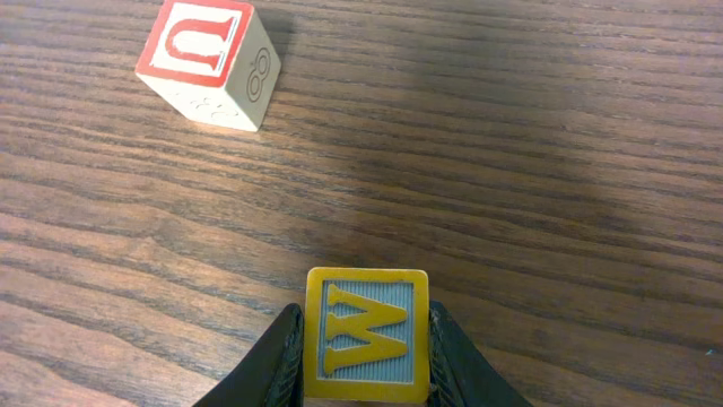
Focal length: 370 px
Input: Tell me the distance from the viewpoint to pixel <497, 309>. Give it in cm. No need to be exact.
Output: Around 11 cm
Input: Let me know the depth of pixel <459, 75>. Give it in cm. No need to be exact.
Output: Around 13 cm
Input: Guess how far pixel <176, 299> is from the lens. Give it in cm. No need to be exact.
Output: Around 12 cm
